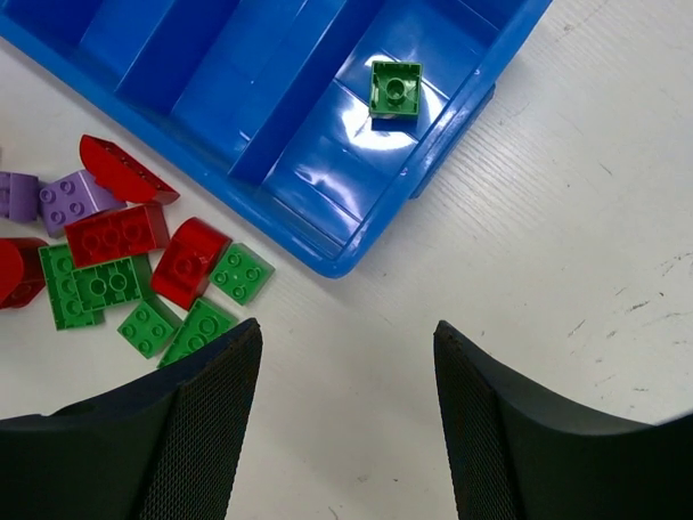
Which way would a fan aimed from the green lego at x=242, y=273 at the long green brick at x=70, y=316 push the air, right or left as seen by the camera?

left

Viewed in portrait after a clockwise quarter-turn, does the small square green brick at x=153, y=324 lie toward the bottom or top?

top

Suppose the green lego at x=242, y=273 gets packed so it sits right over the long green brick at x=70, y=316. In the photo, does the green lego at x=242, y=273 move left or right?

left

